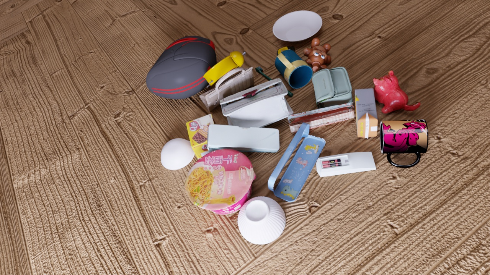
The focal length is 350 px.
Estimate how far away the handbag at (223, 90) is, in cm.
106.2
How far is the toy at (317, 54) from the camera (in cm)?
111.4
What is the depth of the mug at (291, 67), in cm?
109.7
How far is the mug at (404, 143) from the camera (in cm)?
86.2
